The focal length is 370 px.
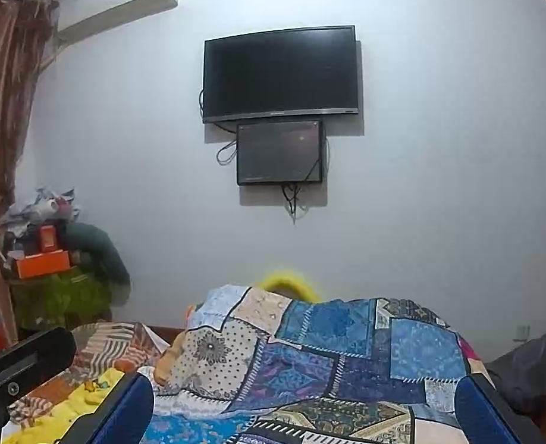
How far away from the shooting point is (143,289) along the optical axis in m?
1.959

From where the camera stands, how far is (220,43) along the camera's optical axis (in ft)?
5.446

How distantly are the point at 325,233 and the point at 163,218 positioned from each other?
847 millimetres

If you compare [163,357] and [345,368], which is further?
[163,357]

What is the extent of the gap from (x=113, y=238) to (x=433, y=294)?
173.4 centimetres

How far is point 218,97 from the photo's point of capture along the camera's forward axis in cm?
168.3

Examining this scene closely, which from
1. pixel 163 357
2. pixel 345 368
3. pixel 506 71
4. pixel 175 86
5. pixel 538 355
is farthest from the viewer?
pixel 175 86

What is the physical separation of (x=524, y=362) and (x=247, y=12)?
2149 millimetres

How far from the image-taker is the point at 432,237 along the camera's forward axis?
62.15 inches

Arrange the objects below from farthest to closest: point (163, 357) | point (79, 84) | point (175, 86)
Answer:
1. point (79, 84)
2. point (175, 86)
3. point (163, 357)

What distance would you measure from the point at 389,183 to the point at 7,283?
2034mm

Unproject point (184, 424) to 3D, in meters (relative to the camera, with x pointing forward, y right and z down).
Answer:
(0.496, -0.144, 0.306)

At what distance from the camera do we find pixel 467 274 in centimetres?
155.0

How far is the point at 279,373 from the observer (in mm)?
781

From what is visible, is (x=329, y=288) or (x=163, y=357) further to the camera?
(x=329, y=288)

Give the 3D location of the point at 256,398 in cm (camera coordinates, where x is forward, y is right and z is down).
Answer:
(68.7, -3.9, 35.6)

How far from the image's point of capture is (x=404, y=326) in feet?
2.968

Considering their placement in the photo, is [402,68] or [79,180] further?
[79,180]

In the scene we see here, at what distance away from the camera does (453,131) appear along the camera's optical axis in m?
1.511

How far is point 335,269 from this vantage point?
1.706 meters

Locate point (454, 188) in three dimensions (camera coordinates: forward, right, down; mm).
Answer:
(1533, 820, -175)

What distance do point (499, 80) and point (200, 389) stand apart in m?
1.771

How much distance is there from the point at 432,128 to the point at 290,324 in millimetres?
1127
